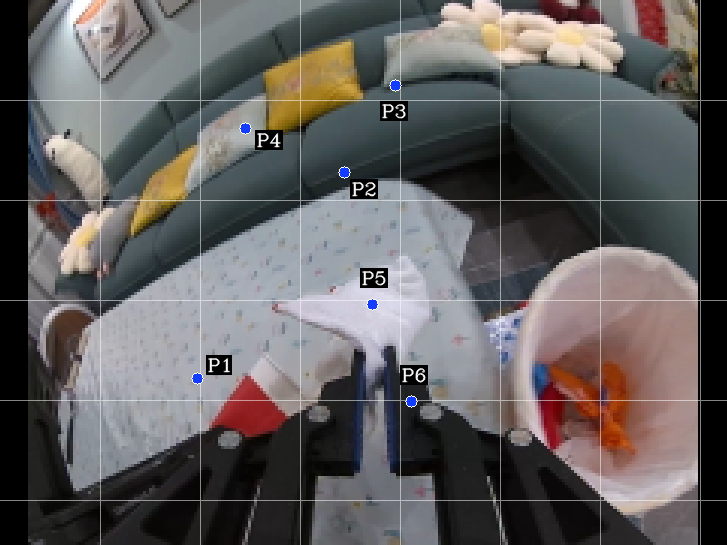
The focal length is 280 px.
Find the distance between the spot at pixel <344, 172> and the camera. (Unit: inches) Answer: Close to 31.8 inches.
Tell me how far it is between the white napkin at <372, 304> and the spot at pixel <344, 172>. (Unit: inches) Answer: I get 28.9 inches.
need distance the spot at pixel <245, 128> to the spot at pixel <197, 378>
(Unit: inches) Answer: 38.4 inches
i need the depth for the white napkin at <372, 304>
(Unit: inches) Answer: Roughly 5.7 inches.
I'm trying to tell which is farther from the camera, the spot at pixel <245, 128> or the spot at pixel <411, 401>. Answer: The spot at pixel <245, 128> is farther.
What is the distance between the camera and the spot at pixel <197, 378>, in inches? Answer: Maybe 12.6 inches.
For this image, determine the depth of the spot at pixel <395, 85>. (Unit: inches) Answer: The spot at pixel <395, 85> sits about 33.8 inches away.
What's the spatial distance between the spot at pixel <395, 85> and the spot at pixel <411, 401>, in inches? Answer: It's about 41.5 inches.
